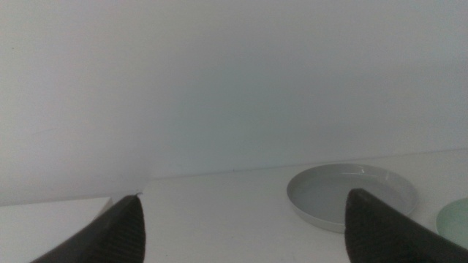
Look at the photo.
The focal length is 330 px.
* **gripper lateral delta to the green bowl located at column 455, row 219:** right: 28.1 cm
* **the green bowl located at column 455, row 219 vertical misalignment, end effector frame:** down: 19.2 cm
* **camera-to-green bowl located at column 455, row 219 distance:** 42.6 cm
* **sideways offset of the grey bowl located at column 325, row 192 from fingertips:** right: 14.4 cm
